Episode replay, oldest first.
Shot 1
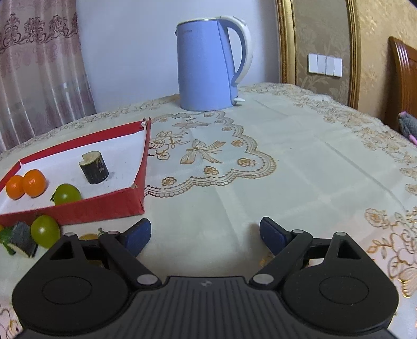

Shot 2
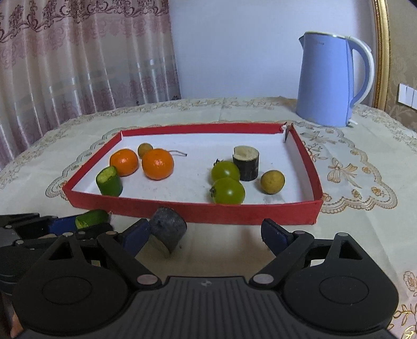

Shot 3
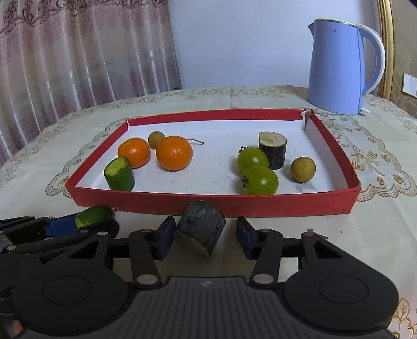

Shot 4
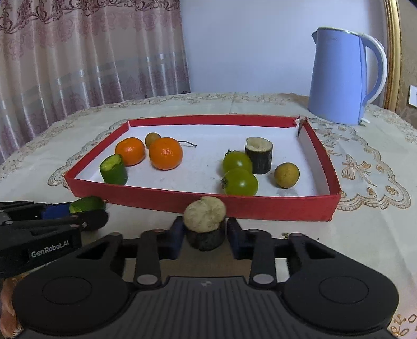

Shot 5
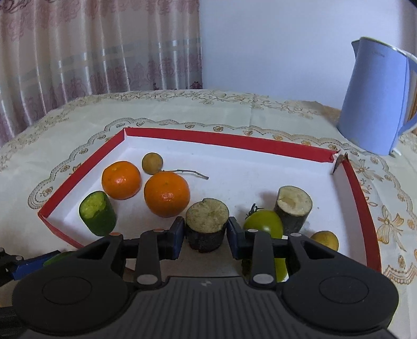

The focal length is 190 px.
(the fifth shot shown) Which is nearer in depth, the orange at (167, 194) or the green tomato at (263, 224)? Of the orange at (167, 194) and the green tomato at (263, 224), the camera is closer to the green tomato.
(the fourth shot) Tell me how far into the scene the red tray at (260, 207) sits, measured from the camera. The z-distance from the camera to the red tray at (260, 207) is 16.4 centimeters.
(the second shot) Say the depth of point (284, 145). Point (284, 145) lies at roughly 32.1 centimeters from the camera.
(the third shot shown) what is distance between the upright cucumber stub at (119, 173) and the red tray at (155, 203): The estimated distance from the red tray at (155, 203) to the upright cucumber stub at (119, 173) is 6.3 centimeters.
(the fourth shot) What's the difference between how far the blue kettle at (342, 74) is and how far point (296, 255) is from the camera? The camera's distance to the blue kettle at (342, 74) is greater than its distance to point (296, 255) by 26.7 centimeters.
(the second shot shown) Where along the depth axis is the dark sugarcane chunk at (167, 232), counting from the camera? The depth at the dark sugarcane chunk at (167, 232) is 16.2 centimeters.
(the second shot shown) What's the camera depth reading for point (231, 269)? The estimated depth of point (231, 269) from the camera is 15.7 centimeters.
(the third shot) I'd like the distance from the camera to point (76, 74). The image puts point (76, 74) at a depth of 73.0 centimeters.
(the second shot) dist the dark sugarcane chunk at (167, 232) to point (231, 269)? Measured in 3D, the distance from the dark sugarcane chunk at (167, 232) to point (231, 269) is 6.5 centimeters.
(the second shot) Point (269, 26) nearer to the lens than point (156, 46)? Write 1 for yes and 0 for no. 1
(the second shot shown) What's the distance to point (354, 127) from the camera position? The camera is separated from point (354, 127) by 40.5 centimeters.
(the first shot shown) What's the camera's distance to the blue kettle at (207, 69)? Along the camera's viewing axis, the blue kettle at (207, 69) is 41.8 centimeters out.
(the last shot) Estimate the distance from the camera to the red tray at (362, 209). From where the picture was taken, the red tray at (362, 209) is about 15.4 centimeters away.
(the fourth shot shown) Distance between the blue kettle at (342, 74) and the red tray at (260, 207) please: The vector from the blue kettle at (342, 74) to the red tray at (260, 207) has a length of 39.9 centimeters.
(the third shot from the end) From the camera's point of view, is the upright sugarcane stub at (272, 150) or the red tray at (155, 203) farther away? For the red tray at (155, 203) versus the upright sugarcane stub at (272, 150), the deeper object is the upright sugarcane stub.
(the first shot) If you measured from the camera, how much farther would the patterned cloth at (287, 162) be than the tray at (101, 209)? Taking the tray at (101, 209) as the reference, the patterned cloth at (287, 162) is farther away by 7.3 centimeters.
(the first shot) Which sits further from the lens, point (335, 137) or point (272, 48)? Of the pair point (272, 48) and point (335, 137), the one farther out is point (272, 48).
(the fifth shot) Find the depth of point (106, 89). Point (106, 89) sits 87.9 centimeters from the camera.
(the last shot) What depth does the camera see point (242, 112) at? The distance between the lens and point (242, 112) is 41.3 centimeters.
